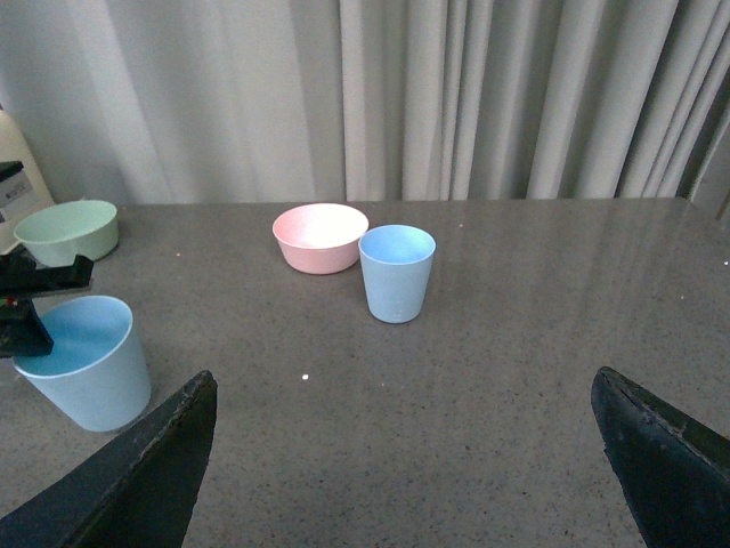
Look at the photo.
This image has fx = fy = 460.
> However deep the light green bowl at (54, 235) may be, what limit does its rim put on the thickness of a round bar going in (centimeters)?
12.3 centimetres
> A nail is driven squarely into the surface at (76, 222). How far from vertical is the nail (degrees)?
36 degrees
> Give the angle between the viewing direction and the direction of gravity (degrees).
57 degrees
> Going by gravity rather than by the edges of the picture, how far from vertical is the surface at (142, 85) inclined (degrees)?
2 degrees
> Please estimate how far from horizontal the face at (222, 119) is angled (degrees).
86 degrees
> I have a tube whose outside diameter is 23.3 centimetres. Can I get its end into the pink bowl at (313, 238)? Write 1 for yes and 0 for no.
0
